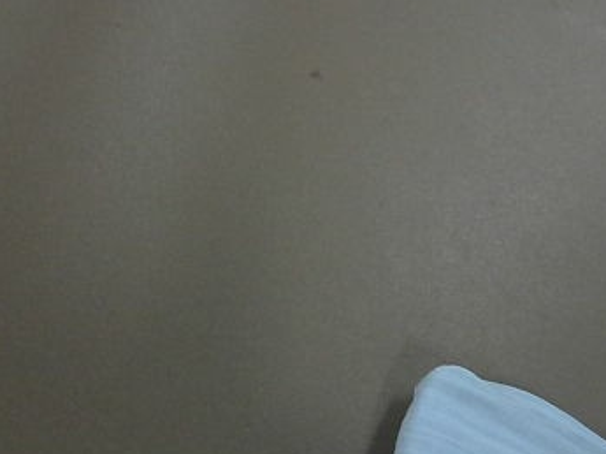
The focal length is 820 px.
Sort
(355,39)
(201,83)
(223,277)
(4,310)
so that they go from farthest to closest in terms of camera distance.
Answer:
(355,39), (201,83), (223,277), (4,310)

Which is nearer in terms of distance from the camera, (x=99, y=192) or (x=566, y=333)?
(x=99, y=192)

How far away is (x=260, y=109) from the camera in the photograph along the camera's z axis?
248mm

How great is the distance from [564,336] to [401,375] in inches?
2.34

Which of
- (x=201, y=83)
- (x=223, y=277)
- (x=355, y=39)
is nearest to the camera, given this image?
(x=223, y=277)

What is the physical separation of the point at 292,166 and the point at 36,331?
8.5cm

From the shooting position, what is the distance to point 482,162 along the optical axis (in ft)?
0.881

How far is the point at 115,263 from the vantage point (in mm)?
214

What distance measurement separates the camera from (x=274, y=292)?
22.5 cm

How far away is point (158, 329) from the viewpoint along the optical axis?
21.1cm

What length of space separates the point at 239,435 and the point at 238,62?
0.366 feet

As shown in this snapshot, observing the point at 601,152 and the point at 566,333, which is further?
the point at 601,152

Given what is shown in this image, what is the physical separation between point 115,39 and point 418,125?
0.098m

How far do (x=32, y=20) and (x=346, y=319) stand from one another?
0.399 feet

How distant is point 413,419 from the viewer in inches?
8.65

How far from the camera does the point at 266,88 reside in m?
0.252

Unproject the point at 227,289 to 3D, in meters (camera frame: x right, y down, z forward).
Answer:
(-0.020, 0.016, 0.221)

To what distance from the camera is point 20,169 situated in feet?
0.708

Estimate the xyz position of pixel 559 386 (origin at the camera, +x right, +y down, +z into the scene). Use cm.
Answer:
(7.7, 4.8, 24.2)

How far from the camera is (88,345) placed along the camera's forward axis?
204 mm

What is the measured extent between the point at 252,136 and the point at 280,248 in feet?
0.118

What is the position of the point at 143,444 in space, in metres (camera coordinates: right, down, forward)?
(-0.037, 0.051, 0.199)

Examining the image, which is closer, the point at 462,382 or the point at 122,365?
the point at 122,365
